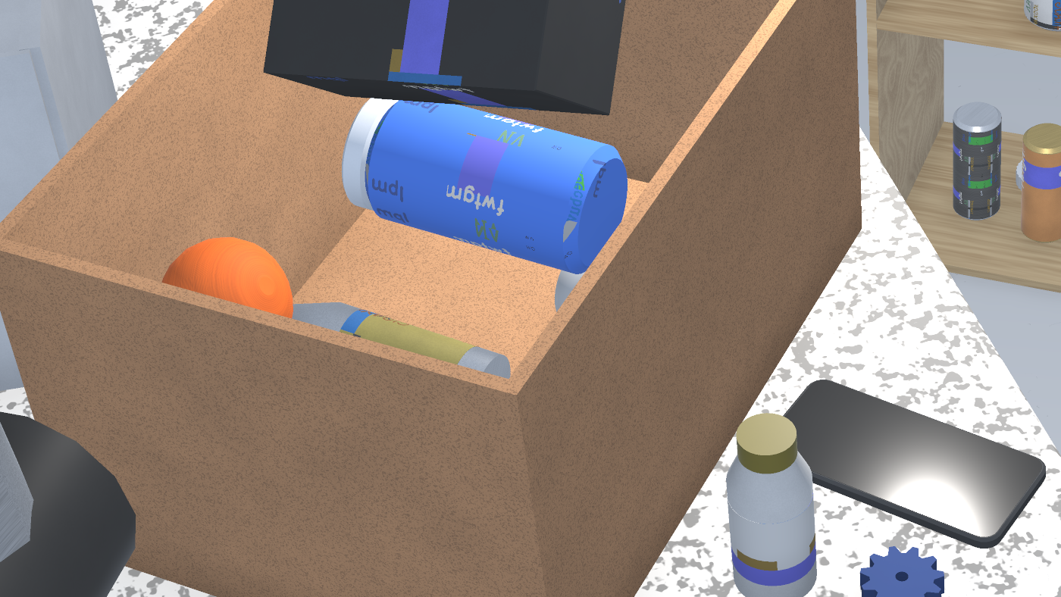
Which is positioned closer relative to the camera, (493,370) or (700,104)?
(493,370)

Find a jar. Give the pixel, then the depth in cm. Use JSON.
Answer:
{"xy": [486, 180], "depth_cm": 144.7}

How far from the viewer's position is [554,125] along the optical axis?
1.650 metres

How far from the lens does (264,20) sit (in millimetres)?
1493

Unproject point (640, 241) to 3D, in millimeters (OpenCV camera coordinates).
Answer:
(53, -28, 1286)

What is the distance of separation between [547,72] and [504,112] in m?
0.307

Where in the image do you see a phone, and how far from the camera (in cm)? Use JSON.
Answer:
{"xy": [912, 464], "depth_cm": 143.4}

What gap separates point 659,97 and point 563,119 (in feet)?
0.250

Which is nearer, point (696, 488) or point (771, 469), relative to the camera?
point (771, 469)

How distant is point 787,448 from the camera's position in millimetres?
1319

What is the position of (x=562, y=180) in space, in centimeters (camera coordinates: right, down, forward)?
(1.7, -6.3, 143.2)

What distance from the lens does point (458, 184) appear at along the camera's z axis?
4.770ft

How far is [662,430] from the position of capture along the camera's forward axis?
54.10 inches

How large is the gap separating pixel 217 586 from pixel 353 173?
242mm

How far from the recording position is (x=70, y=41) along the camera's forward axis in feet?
5.060

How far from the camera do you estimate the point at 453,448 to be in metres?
1.244

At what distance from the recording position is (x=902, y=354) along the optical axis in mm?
1511

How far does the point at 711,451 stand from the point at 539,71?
0.239 m

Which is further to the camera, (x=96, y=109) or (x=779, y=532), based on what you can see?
(x=96, y=109)
